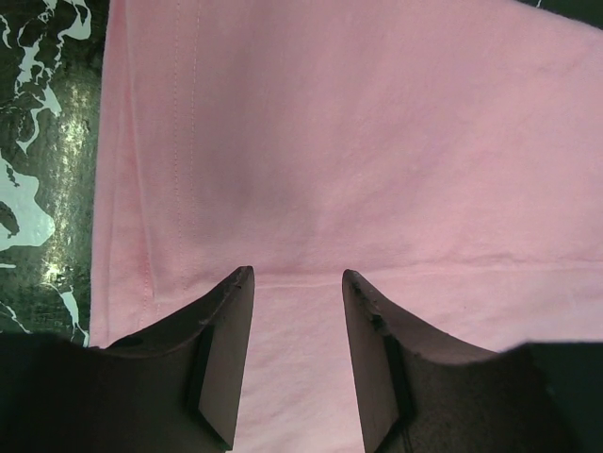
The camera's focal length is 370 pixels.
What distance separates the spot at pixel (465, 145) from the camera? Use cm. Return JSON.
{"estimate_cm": 19.2}

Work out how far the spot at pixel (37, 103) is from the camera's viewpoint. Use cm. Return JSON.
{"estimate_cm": 13.1}

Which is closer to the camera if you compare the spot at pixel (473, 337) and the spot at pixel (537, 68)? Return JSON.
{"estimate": "spot at pixel (537, 68)"}

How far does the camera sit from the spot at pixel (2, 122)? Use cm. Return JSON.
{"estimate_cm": 13.0}

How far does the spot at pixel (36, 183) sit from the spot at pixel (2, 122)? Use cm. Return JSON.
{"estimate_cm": 2.3}

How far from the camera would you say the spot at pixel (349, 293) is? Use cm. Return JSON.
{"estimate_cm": 13.9}

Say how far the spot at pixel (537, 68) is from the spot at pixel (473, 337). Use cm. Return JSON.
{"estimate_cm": 17.1}

